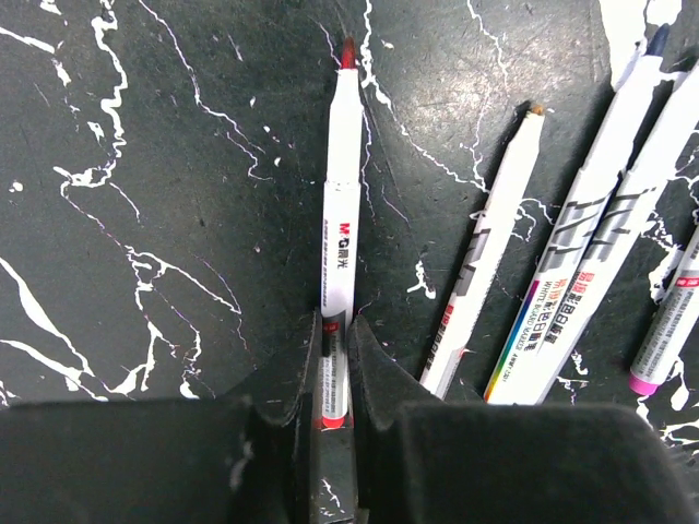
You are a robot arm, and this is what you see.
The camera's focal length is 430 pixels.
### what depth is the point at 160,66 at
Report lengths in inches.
4.1 in

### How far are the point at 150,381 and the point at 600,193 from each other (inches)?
6.5 in

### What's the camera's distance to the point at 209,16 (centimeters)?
9.9 cm

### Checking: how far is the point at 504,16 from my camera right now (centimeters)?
10.0 cm

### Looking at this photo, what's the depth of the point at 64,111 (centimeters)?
11.1 cm

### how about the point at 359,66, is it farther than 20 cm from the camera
no

